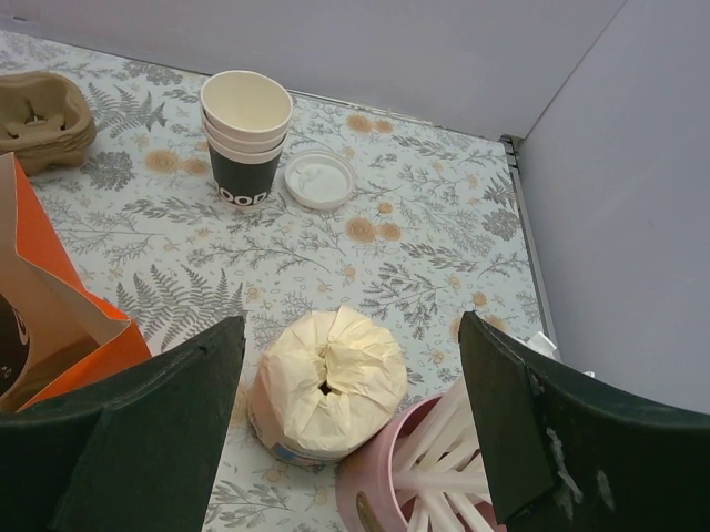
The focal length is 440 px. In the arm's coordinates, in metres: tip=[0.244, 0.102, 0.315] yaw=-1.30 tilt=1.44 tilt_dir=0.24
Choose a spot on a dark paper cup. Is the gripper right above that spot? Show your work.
Dark paper cup: pixel (242, 174)
Where the gripper would land: (290, 440)
Gap right in the image ≈ -0.073 m
Gap up in the image ≈ 0.273 m
Image right, in the arm's axes = (cos(yaw), sin(yaw)) = (cos(-1.30), sin(-1.30)) = (0.267, -0.964)
Image up, in the arm's axes = (-sin(yaw), cos(yaw)) = (0.964, 0.267)
Move = gap right × image right + gap up × image up = -0.073 × (0.267, -0.964) + 0.273 × (0.964, 0.267) = (0.244, 0.143) m
Goal = tip + move = (0.244, 0.102) + (0.244, 0.143) = (0.488, 0.245) m
Length of the move = √(0.244² + 0.143²) = 0.283 m
Lined up (within 0.02 m)? 0.283 ≥ 0.02, so no
